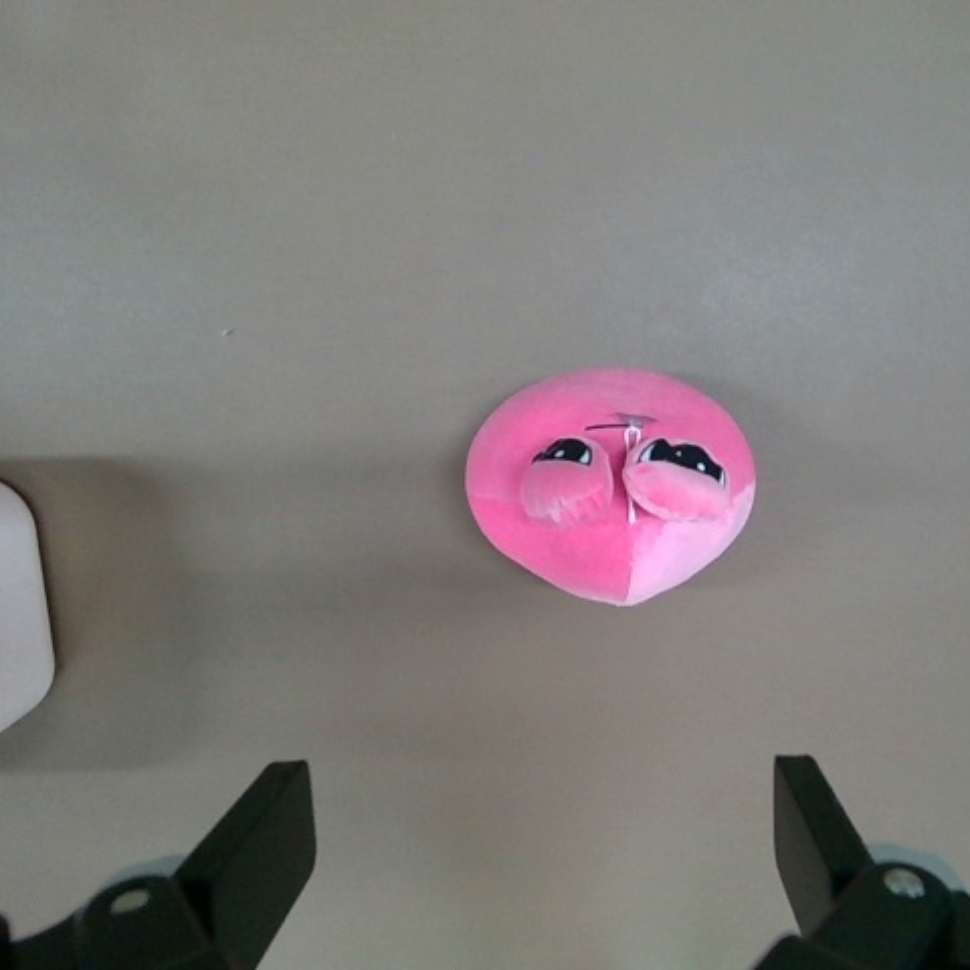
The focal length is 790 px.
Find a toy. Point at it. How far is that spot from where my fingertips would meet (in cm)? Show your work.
Where the fingertips would meet: pixel (545, 773), depth: about 16.4 cm
Toy: pixel (613, 481), depth: about 43.5 cm
Ahead = object depth - fingertip depth = 43.5 - 16.4 = 27.1 cm
Right of the fingertips: about 2.0 cm
Down from the fingertips: about -6.3 cm
Total distance = sqrt(ahead^2 + right^2 + down^2) = sqrt(27.1^2 + 2.0^2 + (-6.3)^2) = 27.9 cm
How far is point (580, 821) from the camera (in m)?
0.644
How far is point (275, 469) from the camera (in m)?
0.600
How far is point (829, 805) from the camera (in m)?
0.130
